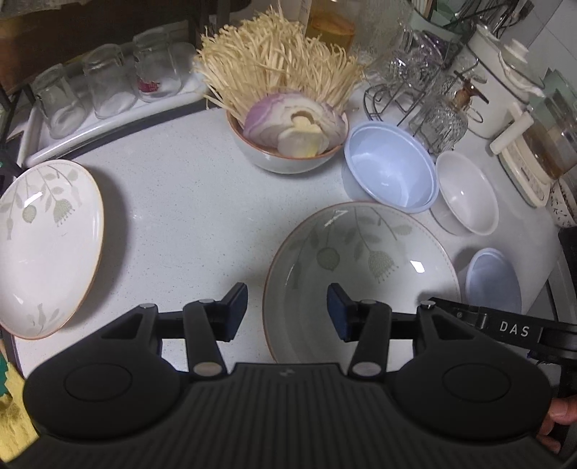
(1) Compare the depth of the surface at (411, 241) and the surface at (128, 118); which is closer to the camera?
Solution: The surface at (411, 241).
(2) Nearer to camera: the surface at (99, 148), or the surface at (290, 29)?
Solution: The surface at (290, 29).
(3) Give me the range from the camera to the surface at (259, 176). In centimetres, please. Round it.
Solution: 28 cm.
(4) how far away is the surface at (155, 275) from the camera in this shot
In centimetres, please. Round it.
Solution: 22 cm.
